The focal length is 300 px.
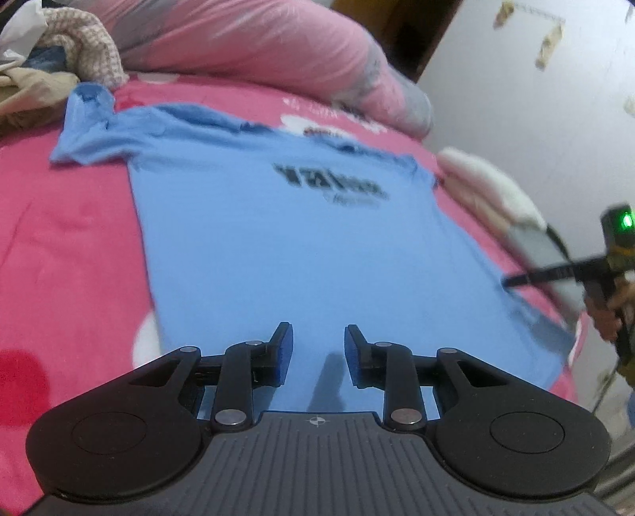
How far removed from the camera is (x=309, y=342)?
0.580 ft

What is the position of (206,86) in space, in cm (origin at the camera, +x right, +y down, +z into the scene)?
(-24.4, -38.0, 52.6)

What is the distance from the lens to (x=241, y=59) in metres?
0.54

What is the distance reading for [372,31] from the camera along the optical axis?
75.80 inches

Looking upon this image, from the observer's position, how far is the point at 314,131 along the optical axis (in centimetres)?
54.9

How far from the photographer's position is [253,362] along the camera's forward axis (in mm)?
100

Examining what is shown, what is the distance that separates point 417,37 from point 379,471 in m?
2.63

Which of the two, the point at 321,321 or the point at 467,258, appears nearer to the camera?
the point at 321,321

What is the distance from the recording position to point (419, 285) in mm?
273

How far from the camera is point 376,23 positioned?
186.9 cm

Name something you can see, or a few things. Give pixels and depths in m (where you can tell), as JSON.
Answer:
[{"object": "light blue T-shirt", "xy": [277, 246], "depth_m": 0.235}, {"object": "pink sheet", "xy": [59, 246]}, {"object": "rolled pink quilt", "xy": [257, 44], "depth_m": 0.516}]

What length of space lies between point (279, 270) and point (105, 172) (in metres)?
0.19

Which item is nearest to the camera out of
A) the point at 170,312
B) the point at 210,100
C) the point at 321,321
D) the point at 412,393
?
the point at 412,393

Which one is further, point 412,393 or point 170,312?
point 170,312

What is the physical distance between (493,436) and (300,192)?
0.998ft

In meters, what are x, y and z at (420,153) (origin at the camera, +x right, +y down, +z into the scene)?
(0.316, -0.343, 0.857)

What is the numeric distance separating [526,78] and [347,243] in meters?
1.72

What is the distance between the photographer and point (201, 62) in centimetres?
50.8
